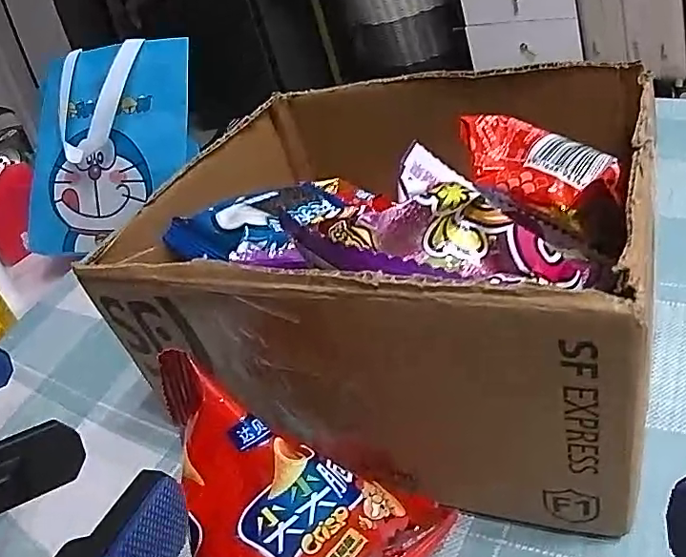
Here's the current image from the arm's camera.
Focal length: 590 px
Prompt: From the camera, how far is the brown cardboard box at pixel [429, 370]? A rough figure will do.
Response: 16 centimeters

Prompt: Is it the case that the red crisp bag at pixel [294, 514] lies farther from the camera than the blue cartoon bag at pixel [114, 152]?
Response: no

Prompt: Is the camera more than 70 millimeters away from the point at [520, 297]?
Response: yes

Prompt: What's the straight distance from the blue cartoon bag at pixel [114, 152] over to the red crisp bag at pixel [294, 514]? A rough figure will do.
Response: 63 centimeters

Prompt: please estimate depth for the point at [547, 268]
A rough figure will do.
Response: 16 centimeters

